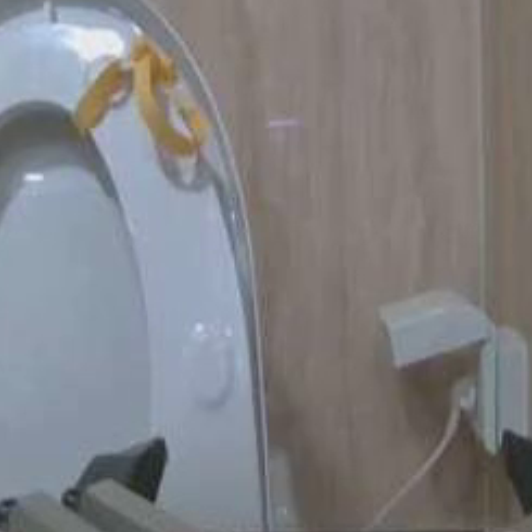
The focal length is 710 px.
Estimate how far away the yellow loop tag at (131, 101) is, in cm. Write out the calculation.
Actual size ≈ 9.7 cm
Opposite edges: (102, 71), (186, 156)
Size in the image = √((186 − 102)² + (156 − 71)²) = 120 px
Distance from the camera = focal length × actual size / size in the image = 710 × 9.7 / 120 = 57.4 cm
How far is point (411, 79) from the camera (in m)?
0.922
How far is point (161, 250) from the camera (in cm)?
57.5
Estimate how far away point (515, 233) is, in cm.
82.0
